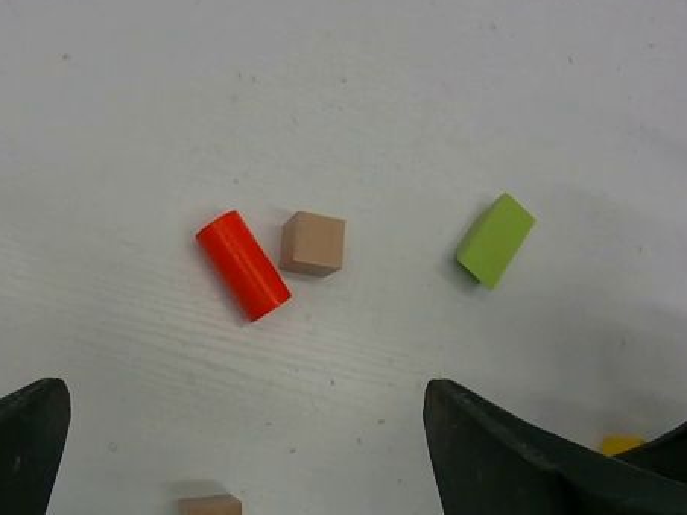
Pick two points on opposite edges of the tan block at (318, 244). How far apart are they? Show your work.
Actual size ≈ 3.1 cm
Edge pixels: (282, 241), (344, 247)
Size in the image = sqrt((344 - 282)^2 + (247 - 241)^2) = 62 px
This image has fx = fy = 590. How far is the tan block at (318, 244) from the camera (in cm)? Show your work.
Depth = focal length * actual size / size in the image = 590 * 3.1 / 62 = 29.5 cm
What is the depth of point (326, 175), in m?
0.317
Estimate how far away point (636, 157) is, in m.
0.383
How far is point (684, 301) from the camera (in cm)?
37.9
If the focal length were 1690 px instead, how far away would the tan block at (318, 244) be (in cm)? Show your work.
Depth = focal length * actual size / size in the image = 1690 * 3.1 / 62 = 84.5 cm
